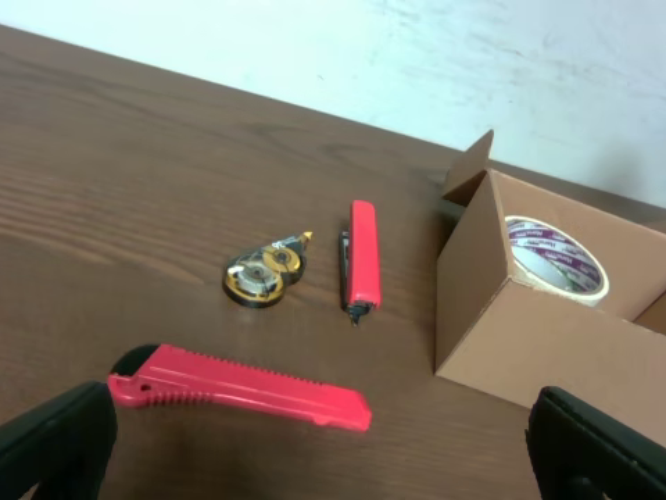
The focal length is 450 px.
Tell me whether the box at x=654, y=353 is left or right of the end effector.
a: right
b: left
a
How much reach is still needed along the approach axis to get level with the box?
a: 0.127 meters
b: 0.065 meters
a
